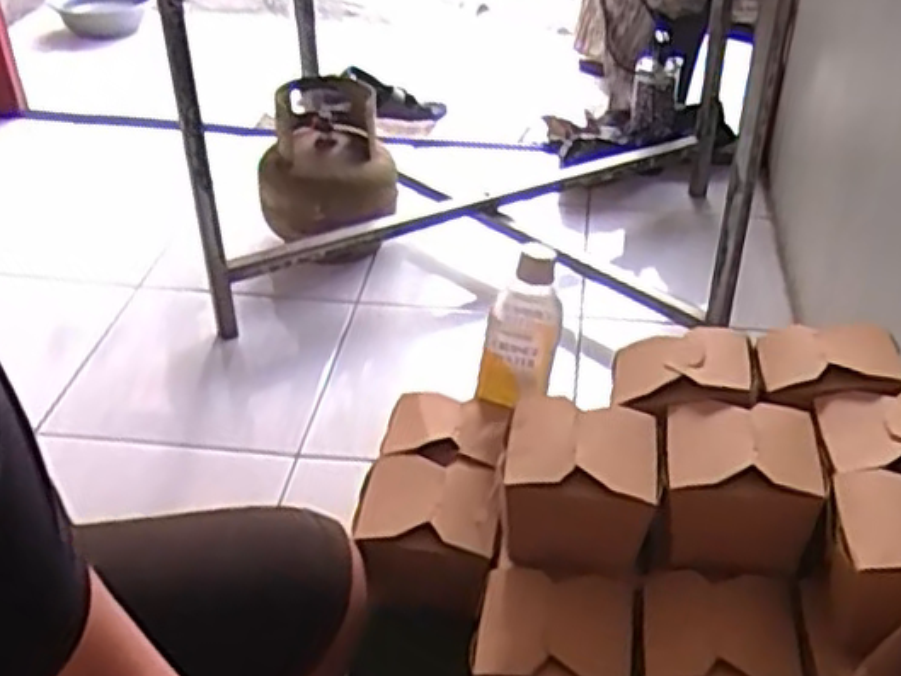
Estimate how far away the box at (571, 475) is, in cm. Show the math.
Endpoints: (563, 397), (563, 573)
Real size: about 11.8 cm
Apparent size = 573 - 397 = 176 px
Focal length: about 1020 px
Distance = focal length * real size / apparent size = 1020 * 11.8 / 176 = 68.4 cm
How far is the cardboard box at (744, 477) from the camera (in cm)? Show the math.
Endpoints: (758, 403), (758, 574)
Real size: about 11.3 cm
Apparent size = 574 - 403 = 171 px
Distance = focal length * real size / apparent size = 1020 * 11.3 / 171 = 67.4 cm
